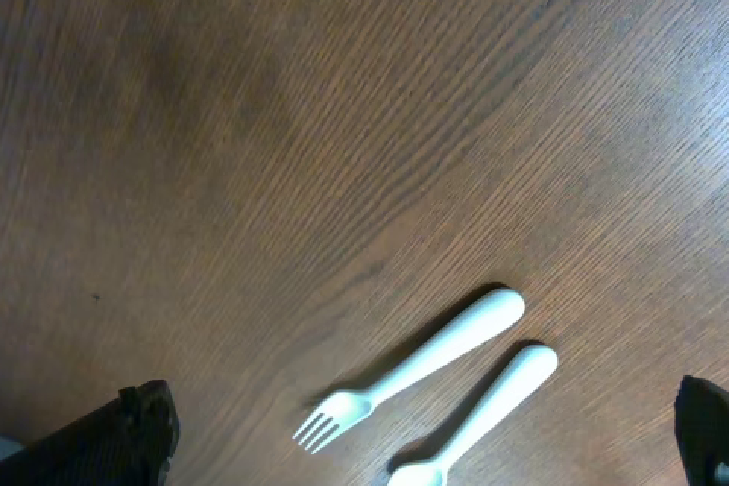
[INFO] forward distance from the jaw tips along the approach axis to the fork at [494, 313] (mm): 134
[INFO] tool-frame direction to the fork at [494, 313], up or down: down
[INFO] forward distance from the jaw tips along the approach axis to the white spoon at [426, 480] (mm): 142
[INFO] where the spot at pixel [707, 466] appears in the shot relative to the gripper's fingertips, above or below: below
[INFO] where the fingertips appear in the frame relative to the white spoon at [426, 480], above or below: above
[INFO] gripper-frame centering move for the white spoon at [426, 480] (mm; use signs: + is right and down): 7, 200
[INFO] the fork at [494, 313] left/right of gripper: right
